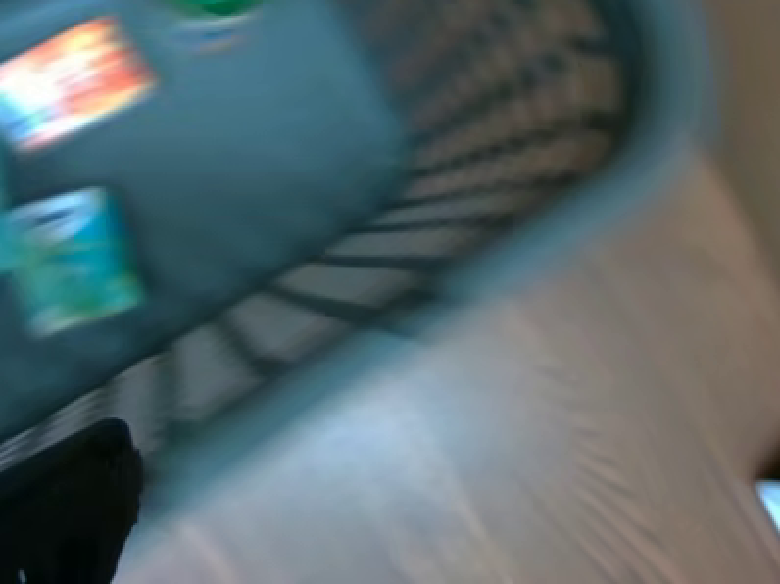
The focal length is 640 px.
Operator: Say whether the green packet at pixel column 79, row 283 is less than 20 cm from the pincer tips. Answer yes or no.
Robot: no
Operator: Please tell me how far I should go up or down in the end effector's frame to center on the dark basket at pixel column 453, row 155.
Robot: Move 6.2 cm down.
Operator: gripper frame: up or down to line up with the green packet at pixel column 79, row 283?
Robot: Go down.
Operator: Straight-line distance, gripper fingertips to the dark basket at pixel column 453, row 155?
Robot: Estimated at 32.3 cm.
